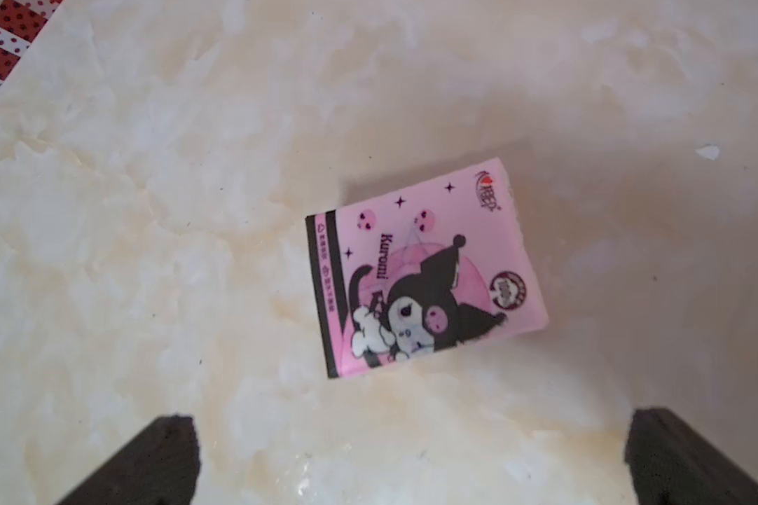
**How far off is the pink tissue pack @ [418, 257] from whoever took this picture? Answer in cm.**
Its depth is about 15.5 centimetres.

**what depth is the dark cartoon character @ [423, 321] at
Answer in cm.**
Approximately 15.0 centimetres.

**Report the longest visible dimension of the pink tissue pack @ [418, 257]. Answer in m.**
Maybe 0.071 metres.

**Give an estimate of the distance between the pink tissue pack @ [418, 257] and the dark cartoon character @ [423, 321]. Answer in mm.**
roughly 19 millimetres

